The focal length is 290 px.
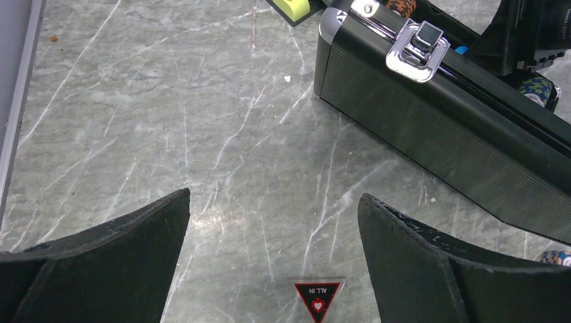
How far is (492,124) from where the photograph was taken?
166 millimetres

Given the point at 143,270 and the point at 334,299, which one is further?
the point at 334,299

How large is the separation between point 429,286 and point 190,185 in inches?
12.35

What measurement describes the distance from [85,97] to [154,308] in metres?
0.35

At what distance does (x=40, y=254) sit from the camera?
70mm

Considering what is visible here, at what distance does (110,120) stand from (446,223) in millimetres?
452

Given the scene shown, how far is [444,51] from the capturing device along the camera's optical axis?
154 mm

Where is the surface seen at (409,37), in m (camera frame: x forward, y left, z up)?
(0.156, -0.067, 0.068)

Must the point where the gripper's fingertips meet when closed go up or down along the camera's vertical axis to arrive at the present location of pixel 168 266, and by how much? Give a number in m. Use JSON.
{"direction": "down", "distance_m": 0.026}

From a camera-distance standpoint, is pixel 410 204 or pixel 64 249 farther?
pixel 410 204

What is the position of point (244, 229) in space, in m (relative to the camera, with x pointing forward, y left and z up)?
(0.345, 0.047, -0.079)

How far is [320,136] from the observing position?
391mm

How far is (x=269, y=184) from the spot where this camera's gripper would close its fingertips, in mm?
215

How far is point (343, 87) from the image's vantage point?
258 mm

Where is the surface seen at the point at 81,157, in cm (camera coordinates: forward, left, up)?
(34.1, 24.1, 0.7)

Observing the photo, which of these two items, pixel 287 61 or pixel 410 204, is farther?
pixel 287 61

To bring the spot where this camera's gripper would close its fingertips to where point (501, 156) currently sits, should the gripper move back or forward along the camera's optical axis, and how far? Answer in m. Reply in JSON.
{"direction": "forward", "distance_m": 0.032}

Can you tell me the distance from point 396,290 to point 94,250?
9.2 centimetres

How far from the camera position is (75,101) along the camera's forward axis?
358mm

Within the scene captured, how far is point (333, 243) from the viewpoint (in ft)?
1.17

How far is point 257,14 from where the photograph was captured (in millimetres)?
430

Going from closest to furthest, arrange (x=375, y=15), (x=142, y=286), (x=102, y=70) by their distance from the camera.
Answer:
(x=142, y=286), (x=375, y=15), (x=102, y=70)

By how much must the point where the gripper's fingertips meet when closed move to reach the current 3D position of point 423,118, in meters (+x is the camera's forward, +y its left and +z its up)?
(0.056, -0.105, 0.049)

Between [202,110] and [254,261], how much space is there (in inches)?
7.90

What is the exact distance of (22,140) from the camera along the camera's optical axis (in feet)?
1.11

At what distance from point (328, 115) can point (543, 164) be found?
0.26 metres

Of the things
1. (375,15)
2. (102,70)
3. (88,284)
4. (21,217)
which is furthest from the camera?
(102,70)
